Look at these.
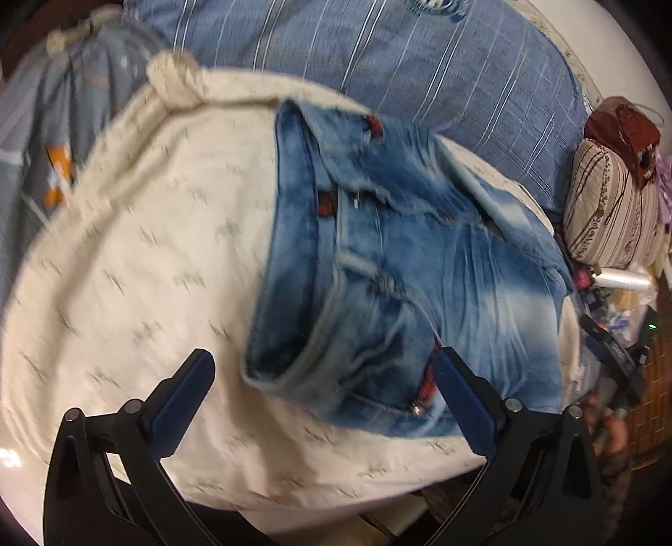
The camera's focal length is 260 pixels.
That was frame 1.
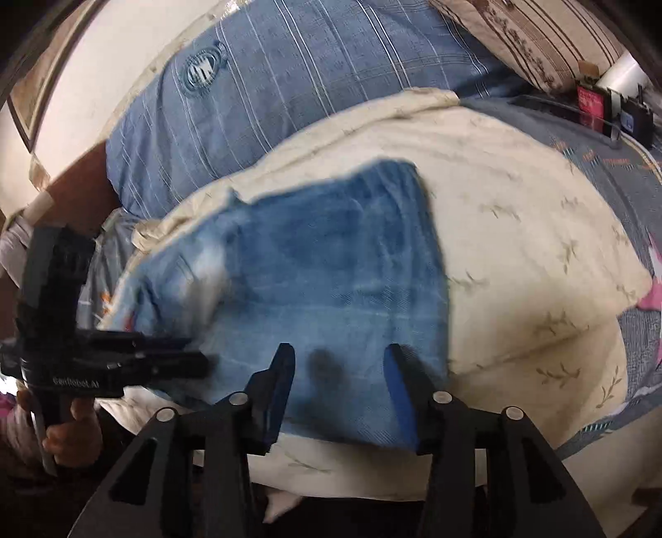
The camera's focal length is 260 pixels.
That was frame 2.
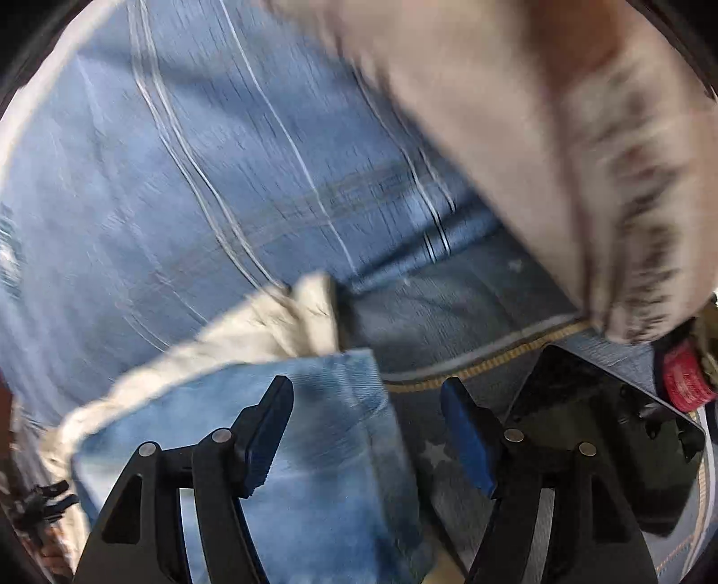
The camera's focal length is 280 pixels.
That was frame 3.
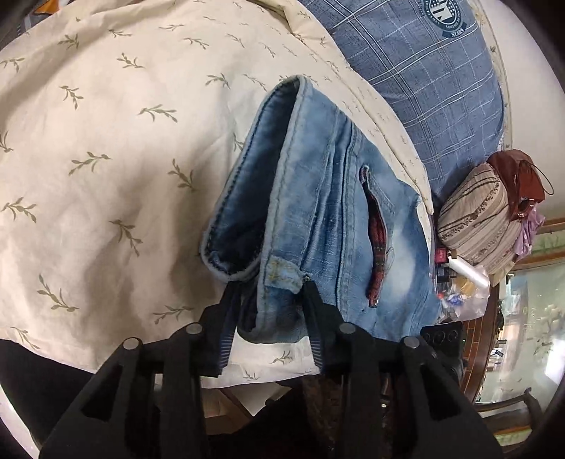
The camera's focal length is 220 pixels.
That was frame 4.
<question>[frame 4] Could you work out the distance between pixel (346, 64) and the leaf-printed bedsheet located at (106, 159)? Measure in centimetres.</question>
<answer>42.8 cm</answer>
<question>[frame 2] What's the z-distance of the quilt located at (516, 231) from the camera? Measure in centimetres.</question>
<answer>12.5 cm</answer>
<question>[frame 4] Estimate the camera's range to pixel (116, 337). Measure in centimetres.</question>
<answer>9.3 cm</answer>
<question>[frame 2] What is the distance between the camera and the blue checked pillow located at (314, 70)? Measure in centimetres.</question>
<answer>35.8 cm</answer>
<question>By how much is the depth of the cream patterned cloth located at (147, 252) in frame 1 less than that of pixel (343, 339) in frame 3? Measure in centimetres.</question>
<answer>5.6 cm</answer>
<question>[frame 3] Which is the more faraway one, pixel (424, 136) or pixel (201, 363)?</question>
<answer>Pixel (201, 363)</answer>
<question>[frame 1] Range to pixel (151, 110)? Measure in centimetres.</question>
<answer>18.7 cm</answer>
